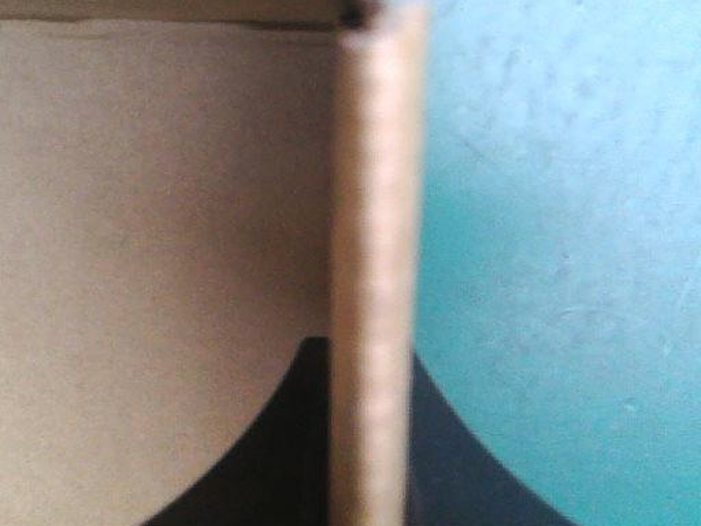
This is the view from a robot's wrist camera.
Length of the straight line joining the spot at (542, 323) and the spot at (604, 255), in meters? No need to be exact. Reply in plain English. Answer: A string stretched from the spot at (542, 323) to the spot at (604, 255) would measure 0.02 m.
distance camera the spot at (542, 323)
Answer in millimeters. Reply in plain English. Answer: From the lens, the spot at (542, 323) is about 155 mm away.
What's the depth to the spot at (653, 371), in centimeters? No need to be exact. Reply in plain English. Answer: The spot at (653, 371) lies at roughly 16 cm from the camera.
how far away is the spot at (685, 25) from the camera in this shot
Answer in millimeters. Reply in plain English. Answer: The estimated depth of the spot at (685, 25) from the camera is 133 mm.
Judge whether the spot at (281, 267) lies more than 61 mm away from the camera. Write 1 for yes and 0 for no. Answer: 1
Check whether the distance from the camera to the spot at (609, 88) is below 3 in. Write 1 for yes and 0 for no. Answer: 0
